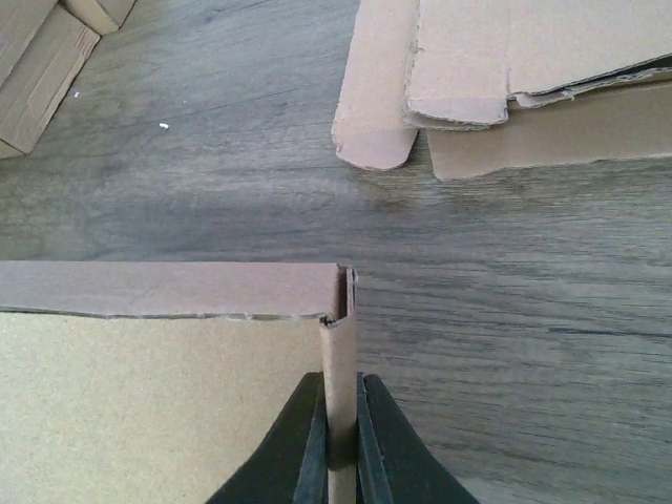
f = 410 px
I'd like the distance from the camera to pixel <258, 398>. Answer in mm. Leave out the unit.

108

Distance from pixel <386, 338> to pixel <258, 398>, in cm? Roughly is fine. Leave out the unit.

11

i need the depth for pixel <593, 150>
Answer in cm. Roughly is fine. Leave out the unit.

19

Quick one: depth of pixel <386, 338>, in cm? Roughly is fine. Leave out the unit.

20

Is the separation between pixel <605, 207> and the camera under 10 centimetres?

no

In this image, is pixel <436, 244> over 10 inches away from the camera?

no

